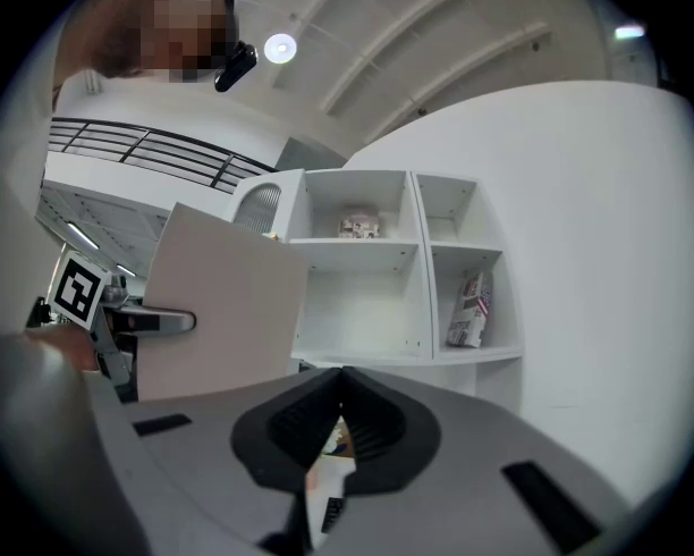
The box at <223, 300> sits 20.6 centimetres from the camera.
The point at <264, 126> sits 255.3 centimetres from the camera.
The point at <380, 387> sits 7.7 centimetres from the camera.
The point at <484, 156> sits 61.5 centimetres from the camera.
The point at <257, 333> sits 23.1 centimetres from the camera.
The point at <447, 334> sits 58.6 centimetres from the camera.
